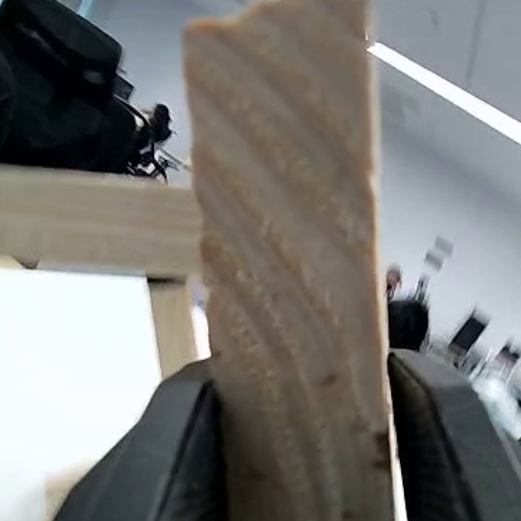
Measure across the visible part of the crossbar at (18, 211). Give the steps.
True span: about 2.1 cm
Edge pixels: (14, 256), (23, 169)
Span in pixels = sqrt((23 - 14)^2 + (256 - 169)^2) = 87 px
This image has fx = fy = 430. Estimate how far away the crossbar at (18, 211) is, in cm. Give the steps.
Distance = focal length * true span / span in pixels = 430 * 2.1 / 87 = 10.4 cm
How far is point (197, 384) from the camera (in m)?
0.077
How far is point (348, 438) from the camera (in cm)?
7.4
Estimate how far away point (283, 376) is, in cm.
7.5
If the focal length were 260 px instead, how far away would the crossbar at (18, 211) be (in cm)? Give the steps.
Distance = focal length * true span / span in pixels = 260 * 2.1 / 87 = 6.3 cm
